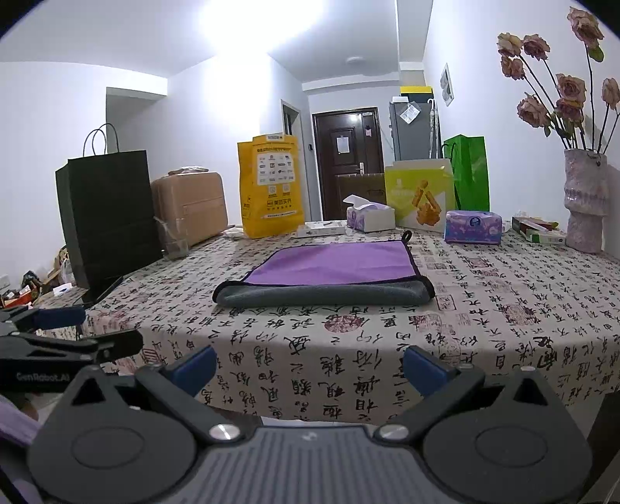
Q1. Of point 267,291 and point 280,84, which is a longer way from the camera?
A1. point 280,84

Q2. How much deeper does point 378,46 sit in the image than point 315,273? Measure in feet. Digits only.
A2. 7.7

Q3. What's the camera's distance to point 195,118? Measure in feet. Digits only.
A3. 9.7

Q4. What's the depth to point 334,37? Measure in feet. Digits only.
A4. 8.6

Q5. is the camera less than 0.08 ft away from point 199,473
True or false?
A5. False.

